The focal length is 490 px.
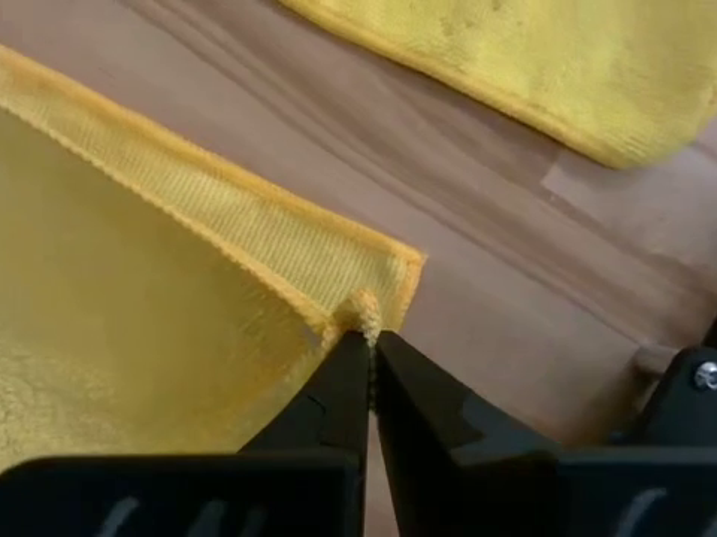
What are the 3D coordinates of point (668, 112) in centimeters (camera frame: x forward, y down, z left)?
(18.9, -5.9, -11.6)

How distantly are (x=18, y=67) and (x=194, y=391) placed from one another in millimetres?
122

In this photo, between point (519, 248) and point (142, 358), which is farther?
point (519, 248)

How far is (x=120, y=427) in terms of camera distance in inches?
6.27

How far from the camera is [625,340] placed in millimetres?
192

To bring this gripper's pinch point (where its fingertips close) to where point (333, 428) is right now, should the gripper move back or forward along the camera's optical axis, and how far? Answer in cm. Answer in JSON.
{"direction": "back", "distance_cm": 4.6}

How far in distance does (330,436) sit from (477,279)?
0.13 m

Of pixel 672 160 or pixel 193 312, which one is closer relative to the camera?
pixel 193 312

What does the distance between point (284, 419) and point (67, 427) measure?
13.0 cm

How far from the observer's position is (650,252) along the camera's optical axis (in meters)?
0.19

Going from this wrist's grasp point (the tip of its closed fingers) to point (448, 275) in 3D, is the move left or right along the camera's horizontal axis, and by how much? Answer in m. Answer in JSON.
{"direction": "right", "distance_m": 0.030}

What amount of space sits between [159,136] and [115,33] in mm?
39

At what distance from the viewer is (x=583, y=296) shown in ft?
0.62

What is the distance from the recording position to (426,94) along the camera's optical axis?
177 millimetres

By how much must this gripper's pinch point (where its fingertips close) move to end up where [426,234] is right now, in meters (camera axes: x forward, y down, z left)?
(0.069, -0.031, -0.021)

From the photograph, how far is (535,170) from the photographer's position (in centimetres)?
18.5

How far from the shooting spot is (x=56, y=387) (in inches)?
6.11

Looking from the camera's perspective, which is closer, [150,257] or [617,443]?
[150,257]

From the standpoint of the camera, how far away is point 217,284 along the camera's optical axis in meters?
0.16

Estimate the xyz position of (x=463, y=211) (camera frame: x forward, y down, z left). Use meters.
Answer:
(0.181, -0.021, -0.038)

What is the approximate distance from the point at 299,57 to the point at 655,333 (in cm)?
17.0

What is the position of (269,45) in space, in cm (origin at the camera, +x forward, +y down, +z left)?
(16.7, -7.8, 3.1)

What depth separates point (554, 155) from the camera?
7.31 inches

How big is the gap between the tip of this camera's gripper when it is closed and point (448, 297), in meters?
0.08

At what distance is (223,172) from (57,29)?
73mm
